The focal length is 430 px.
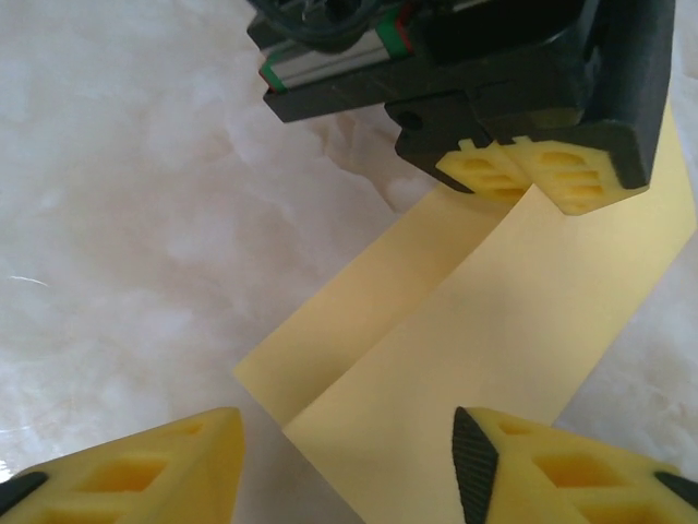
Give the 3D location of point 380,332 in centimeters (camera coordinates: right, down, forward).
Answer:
(1.1, 2.3, 15.3)

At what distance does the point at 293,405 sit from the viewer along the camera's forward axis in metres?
0.14

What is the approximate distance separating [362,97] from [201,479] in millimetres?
80

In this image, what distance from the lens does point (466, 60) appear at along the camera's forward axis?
2.81 inches

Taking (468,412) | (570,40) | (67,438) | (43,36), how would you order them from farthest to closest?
1. (43,36)
2. (67,438)
3. (468,412)
4. (570,40)

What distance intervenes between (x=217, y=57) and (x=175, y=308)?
9.6 centimetres

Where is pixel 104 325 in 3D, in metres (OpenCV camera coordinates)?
(-0.076, 0.018, 0.133)

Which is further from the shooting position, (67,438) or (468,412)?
(67,438)

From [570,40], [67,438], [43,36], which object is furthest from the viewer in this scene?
[43,36]

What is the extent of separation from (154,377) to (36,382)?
3.3 centimetres

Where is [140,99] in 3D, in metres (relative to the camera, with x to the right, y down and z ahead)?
(-0.075, -0.060, 0.152)

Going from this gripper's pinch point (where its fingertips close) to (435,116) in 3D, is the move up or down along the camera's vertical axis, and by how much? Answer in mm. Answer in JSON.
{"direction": "up", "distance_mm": 68}

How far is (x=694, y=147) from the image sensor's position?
211mm

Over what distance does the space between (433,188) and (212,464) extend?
13.0 centimetres

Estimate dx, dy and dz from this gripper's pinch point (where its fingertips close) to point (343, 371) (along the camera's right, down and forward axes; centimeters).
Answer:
(-0.3, 0.0, 5.3)

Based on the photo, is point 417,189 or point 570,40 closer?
point 570,40

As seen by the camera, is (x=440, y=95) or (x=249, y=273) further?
(x=249, y=273)

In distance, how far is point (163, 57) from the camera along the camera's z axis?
157mm

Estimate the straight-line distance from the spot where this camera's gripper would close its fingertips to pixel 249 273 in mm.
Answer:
72

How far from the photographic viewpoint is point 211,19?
16.6cm

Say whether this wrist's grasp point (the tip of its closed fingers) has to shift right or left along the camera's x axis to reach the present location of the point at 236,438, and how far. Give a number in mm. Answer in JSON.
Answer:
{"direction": "left", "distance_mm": 24}

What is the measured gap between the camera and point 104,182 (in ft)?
0.47

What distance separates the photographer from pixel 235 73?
0.533 feet

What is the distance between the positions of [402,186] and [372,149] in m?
0.02

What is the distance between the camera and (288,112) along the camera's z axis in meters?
0.11

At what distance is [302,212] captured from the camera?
15.6 cm

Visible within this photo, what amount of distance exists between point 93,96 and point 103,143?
0.02m
